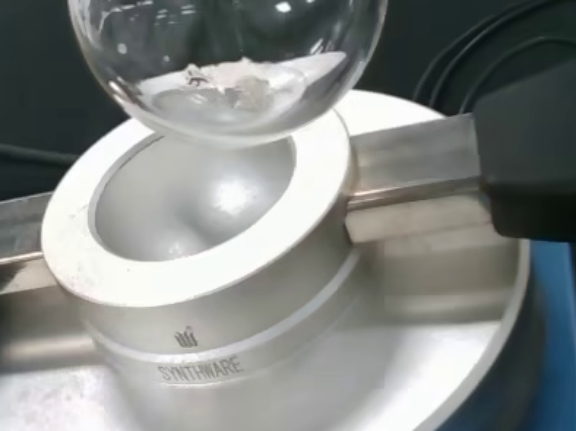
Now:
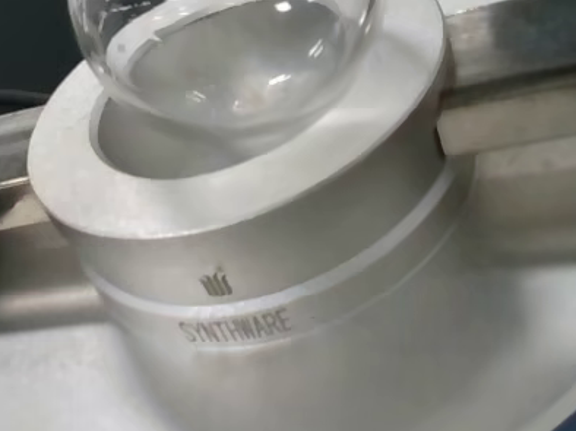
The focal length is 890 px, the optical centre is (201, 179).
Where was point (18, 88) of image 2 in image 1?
[3, 140]
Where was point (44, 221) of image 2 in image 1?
[53, 285]
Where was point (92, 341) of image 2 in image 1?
[91, 379]
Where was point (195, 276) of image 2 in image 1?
[170, 333]
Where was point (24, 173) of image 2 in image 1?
[38, 249]
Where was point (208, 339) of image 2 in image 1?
[180, 378]
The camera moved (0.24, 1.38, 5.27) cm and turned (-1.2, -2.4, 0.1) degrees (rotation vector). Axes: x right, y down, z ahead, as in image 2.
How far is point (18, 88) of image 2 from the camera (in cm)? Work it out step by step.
In image 1: (3, 140)
Lens distortion: small
With the camera's turn undone = (3, 140) rotated by (1.2, 2.4, -0.1) degrees = (42, 122)
Disparity in y = 122 - 88 = 34 px
Pixels from centre = 122 - 179 = -57 px
Depth = (focal length · move down - pixels from centre · move ahead) / disparity = (890 · 1.38 - (-57) · 5.27) / 34 = (1228.2 - (-300.39)) / 34 = 1528.59 / 34 = 45.0 cm
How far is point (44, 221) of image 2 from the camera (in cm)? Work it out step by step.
In image 1: (53, 285)
Lens distortion: small
With the camera's turn undone = (53, 285) rotated by (1.2, 2.4, -0.1) degrees = (92, 266)
Disparity in x = 92 - 44 = 48 px
Pixels from centre = 92 - 201 = -109 px
Depth = (focal length · move right - pixels from centre · move ahead) / disparity = (890 · 0.24 - (-109) · 5.27) / 48 = (213.6 - (-574.43)) / 48 = 788.03 / 48 = 16.4 cm
